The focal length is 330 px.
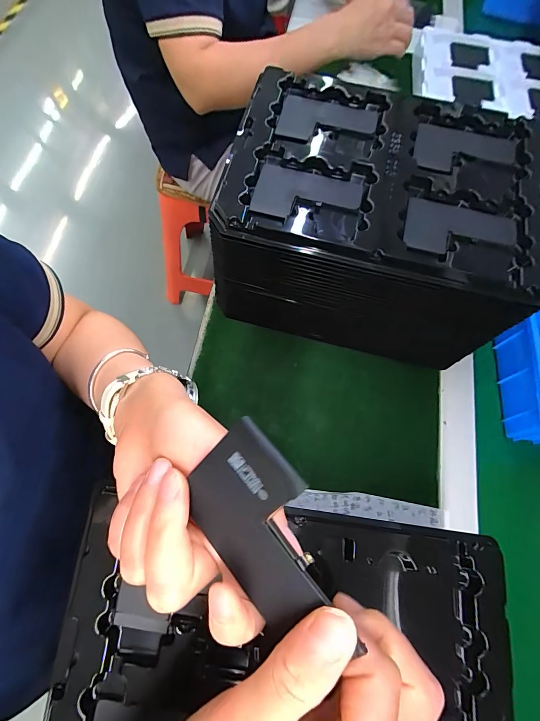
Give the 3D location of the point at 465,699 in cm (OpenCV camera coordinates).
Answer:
(12.5, 21.8, 20.4)

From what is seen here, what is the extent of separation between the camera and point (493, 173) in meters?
0.350

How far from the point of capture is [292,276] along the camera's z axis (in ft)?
1.112

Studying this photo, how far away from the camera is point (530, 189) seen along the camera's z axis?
341mm

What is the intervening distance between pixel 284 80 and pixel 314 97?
0.116 feet

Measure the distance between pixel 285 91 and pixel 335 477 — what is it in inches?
16.10

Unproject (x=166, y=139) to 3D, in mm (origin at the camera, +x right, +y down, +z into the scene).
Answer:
(-236, -489, 790)

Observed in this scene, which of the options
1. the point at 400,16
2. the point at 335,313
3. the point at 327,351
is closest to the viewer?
the point at 335,313

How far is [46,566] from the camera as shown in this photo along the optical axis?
0.212 meters

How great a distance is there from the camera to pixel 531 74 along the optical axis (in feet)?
2.183

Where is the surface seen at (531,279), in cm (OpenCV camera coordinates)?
(21.1, -6.3, 29.7)

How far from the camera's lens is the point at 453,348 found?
37.9 centimetres

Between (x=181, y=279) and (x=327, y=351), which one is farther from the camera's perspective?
(x=181, y=279)

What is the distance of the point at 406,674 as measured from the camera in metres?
0.130

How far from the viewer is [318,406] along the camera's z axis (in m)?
0.394

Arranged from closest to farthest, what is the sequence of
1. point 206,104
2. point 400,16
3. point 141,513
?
point 141,513 < point 400,16 < point 206,104

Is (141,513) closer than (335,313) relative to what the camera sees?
Yes

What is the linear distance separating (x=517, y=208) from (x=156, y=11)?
0.583 metres

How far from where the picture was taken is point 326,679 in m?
0.108

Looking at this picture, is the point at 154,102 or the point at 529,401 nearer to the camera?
the point at 529,401

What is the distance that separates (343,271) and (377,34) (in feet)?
1.593

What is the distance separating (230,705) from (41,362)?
0.863ft

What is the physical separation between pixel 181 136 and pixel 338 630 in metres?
0.895
